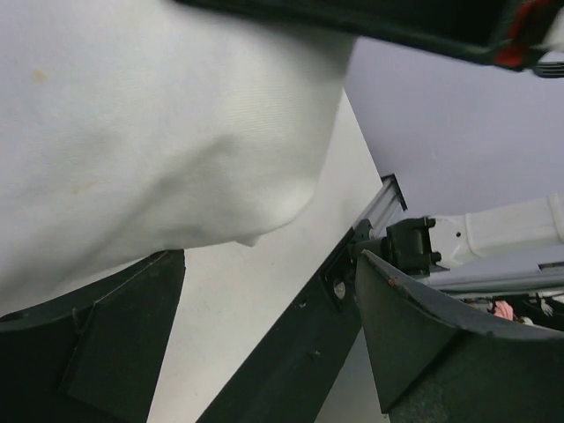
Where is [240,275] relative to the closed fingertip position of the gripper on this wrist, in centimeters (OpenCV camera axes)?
(-3.9, 4.9, 23.4)

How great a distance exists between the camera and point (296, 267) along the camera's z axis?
18.15 inches

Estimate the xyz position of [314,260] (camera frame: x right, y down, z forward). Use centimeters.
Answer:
(4.9, 6.4, 49.7)

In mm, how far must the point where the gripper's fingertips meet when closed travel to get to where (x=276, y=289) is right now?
283

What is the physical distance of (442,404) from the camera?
0.069 m

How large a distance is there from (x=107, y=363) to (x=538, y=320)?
5.131 ft

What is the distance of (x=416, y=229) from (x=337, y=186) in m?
0.164

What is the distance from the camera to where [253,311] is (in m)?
0.385

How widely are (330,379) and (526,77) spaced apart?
600 millimetres

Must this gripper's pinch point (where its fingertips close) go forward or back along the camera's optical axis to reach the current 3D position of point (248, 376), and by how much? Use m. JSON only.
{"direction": "forward", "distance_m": 0.210}

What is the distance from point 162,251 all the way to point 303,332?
344 millimetres

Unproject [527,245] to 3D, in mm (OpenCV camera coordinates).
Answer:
(289, 35, 401)

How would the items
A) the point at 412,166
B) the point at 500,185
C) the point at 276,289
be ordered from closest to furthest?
the point at 276,289 → the point at 500,185 → the point at 412,166

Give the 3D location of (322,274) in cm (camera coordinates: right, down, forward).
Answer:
(6.0, 8.5, 50.0)

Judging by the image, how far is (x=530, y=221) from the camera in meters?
0.397

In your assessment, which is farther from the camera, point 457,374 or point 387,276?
point 387,276

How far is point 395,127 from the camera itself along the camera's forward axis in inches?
29.51

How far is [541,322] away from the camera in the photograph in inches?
49.28

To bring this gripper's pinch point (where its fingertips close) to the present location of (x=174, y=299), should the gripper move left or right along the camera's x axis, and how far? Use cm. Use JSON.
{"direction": "left", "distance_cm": 3.7}

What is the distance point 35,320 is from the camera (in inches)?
2.77

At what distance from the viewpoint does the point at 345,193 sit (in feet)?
2.021

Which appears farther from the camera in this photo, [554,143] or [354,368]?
[554,143]

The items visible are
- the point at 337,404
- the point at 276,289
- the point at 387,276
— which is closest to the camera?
the point at 387,276

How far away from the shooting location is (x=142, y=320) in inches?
4.19

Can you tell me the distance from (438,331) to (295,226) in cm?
40.9

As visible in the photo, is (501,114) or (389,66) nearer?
(501,114)

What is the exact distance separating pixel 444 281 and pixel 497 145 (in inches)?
13.09
